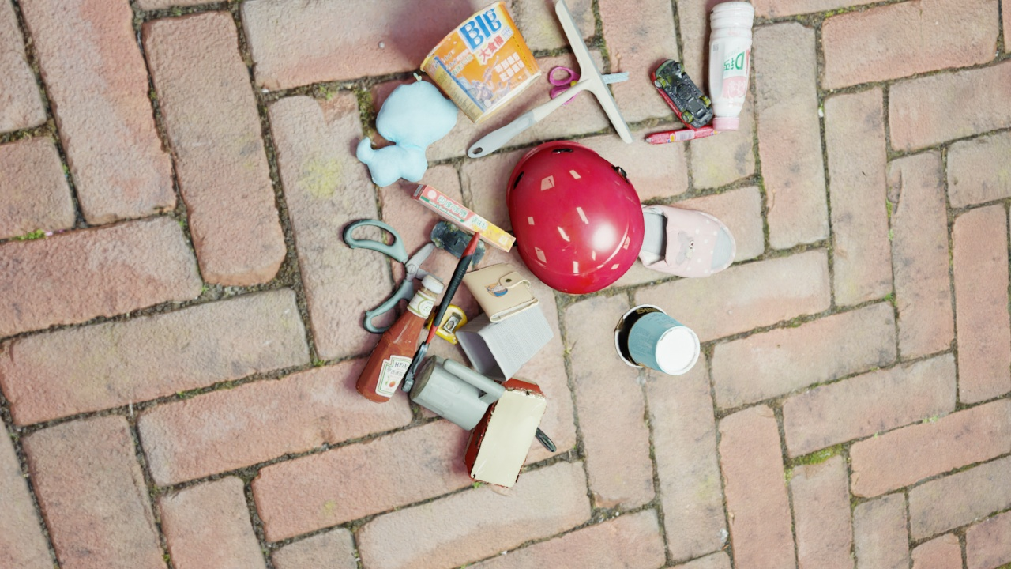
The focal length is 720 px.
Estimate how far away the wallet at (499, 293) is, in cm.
110.8
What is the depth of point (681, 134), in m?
1.190
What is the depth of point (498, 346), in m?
1.077
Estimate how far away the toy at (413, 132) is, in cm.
106.4
